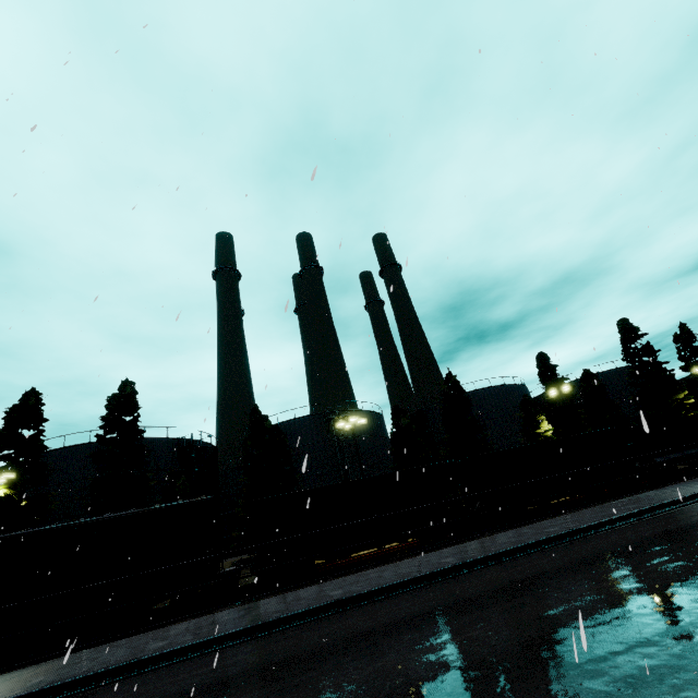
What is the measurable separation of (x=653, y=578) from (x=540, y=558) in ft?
16.0

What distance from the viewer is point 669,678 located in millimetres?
4090

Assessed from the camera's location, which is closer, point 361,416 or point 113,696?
point 113,696

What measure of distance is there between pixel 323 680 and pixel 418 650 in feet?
5.98

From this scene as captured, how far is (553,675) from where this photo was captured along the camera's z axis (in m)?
4.72

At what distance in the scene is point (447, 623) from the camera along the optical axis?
304 inches

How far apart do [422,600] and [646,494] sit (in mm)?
18551

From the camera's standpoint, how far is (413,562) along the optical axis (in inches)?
620

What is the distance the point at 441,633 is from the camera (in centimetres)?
722

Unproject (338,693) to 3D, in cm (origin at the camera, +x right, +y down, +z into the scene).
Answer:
(-17, 560, 568)

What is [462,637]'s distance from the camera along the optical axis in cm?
673

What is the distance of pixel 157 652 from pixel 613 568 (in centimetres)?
1261

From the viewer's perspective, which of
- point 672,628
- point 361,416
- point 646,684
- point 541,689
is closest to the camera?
point 646,684

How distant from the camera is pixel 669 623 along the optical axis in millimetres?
5387

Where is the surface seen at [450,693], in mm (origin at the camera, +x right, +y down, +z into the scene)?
(1428, 4818, 4887)

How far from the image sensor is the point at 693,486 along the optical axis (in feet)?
61.9

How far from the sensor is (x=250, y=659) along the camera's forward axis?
8.47 metres

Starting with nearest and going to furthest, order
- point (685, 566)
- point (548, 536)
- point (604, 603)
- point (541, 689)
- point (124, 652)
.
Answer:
point (541, 689) < point (604, 603) < point (685, 566) < point (124, 652) < point (548, 536)

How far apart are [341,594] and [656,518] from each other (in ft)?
42.2

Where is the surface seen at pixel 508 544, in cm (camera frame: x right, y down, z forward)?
(657, 805, 1435)

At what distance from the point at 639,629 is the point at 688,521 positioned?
32.7 ft

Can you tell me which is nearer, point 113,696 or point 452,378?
point 113,696

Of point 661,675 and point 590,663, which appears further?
point 590,663
